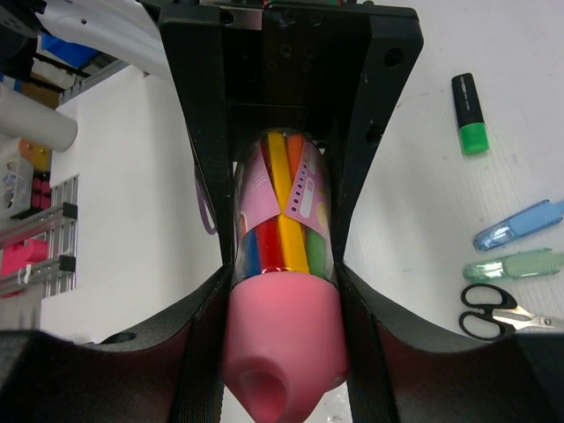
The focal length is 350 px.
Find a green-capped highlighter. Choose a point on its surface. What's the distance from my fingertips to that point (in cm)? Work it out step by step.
Where the fingertips would meet: pixel (285, 258), depth ≈ 14.9 cm
Green-capped highlighter: pixel (538, 262), depth ≈ 34.4 cm
Forward = object depth - fingertip depth = 34.4 - 14.9 = 19.5 cm
Right of the fingertips ≈ 25.2 cm
Down from the fingertips ≈ 2.8 cm
Straight-line distance = sqrt(forward^2 + right^2 + down^2) = sqrt(19.5^2 + 25.2^2 + 2.8^2) = 32.0 cm
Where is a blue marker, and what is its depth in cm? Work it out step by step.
Location: (543, 215)
Edges: (515, 214), (523, 236)
Apparent size = sqrt((523 - 515)^2 + (236 - 214)^2) = 23 px
Real size ≈ 2.4 cm
Depth = focal length * real size / apparent size = 350 * 2.4 / 23 = 36.5 cm
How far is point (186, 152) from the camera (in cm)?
60.2
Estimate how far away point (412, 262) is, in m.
0.406
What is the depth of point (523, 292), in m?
0.353
